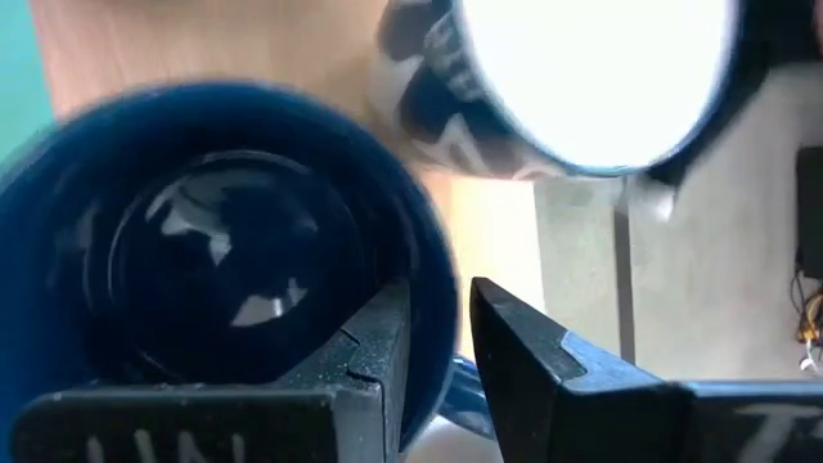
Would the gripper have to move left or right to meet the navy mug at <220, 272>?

left

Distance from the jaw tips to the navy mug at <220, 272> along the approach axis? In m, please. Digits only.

0.021

